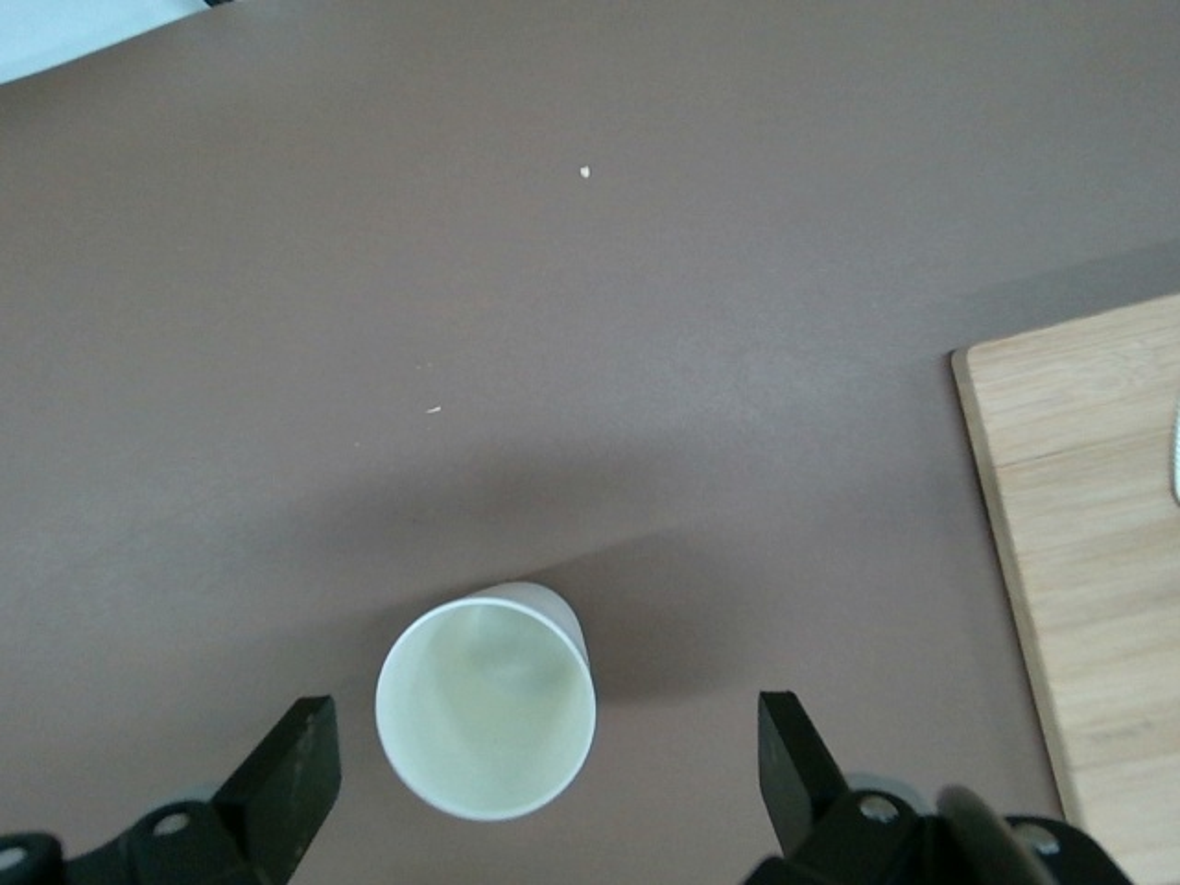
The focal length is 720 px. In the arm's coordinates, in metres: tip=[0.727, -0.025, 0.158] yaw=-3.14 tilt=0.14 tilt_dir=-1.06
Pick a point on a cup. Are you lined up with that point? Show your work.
Cup: pixel (485, 686)
Where the gripper would land: (592, 581)
Gap right in the image: about -0.048 m
Gap up in the image: about -0.046 m
Image right, in the arm's axes = (cos(yaw), sin(yaw)) = (cos(-3.14), sin(-3.14)) = (-1.000, -0.002)
Image up, in the arm's axes = (-sin(yaw), cos(yaw)) = (0.002, -1.000)
Move = gap right * image right + gap up * image up = -0.048 * (-1.000, -0.002) + (-0.046) * (0.002, -1.000) = (0.048, 0.046) m
Target = tip + move = (0.727, -0.025) + (0.048, 0.046) = (0.775, 0.021) m
Length of the move = sqrt(0.048^2 + 0.046^2) = 0.066 m
Lined up (within 0.02 m)? 0.066 >= 0.02, so no
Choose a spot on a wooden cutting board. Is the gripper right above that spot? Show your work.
Wooden cutting board: pixel (1072, 401)
Where the gripper would land: (592, 581)
Gap right in the image: about 0.200 m
Gap up in the image: about 0.077 m
Image right, in the arm's axes = (cos(yaw), sin(yaw)) = (cos(-3.14), sin(-3.14)) = (-1.000, -0.002)
Image up, in the arm's axes = (-sin(yaw), cos(yaw)) = (0.002, -1.000)
Move = gap right * image right + gap up * image up = 0.200 * (-1.000, -0.002) + 0.077 * (0.002, -1.000) = (-0.200, -0.077) m
Target = tip + move = (0.727, -0.025) + (-0.200, -0.077) = (0.527, -0.102) m
Length of the move = sqrt((-0.200)^2 + (-0.077)^2) = 0.214 m
Lined up (within 0.02 m)? 0.214 >= 0.02, so no
